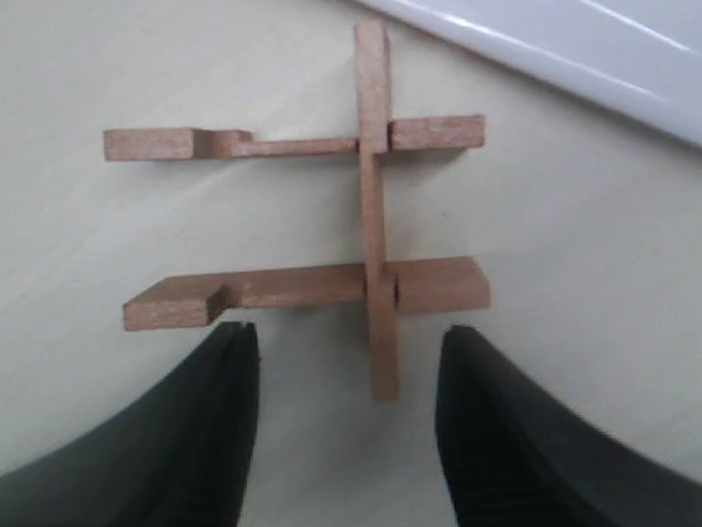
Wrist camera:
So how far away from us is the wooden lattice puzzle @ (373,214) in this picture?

4.6 in

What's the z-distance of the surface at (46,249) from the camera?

5.8 in

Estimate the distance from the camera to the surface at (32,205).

5.8 in

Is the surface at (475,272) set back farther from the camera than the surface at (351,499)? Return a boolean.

False

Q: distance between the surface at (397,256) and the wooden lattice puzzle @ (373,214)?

1.0 in

